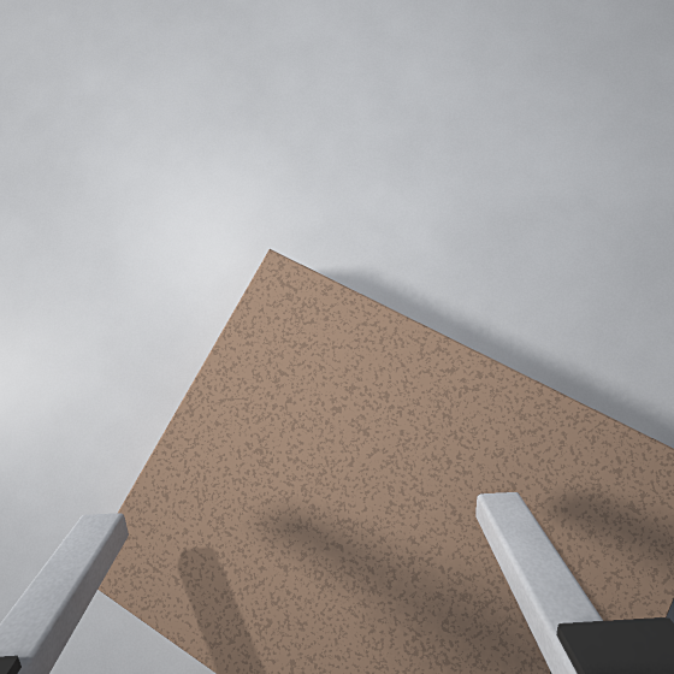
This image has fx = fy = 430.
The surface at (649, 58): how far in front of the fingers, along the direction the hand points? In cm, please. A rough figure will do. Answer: 12 centimeters
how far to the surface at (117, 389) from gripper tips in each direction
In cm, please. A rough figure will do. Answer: 9 centimeters to the left, 1 centimeter up, 8 centimeters forward
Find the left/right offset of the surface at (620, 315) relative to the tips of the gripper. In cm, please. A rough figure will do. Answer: 13 centimeters to the right
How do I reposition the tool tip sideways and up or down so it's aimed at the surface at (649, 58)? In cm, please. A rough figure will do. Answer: 16 centimeters to the right, 15 centimeters up
